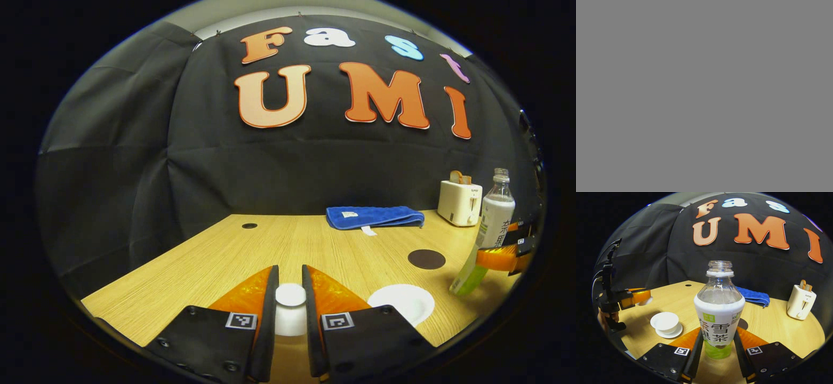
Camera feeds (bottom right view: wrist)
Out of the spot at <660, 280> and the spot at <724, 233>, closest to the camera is the spot at <724, 233>.
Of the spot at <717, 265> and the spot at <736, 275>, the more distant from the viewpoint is the spot at <736, 275>.
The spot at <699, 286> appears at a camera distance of 67.7 centimetres.
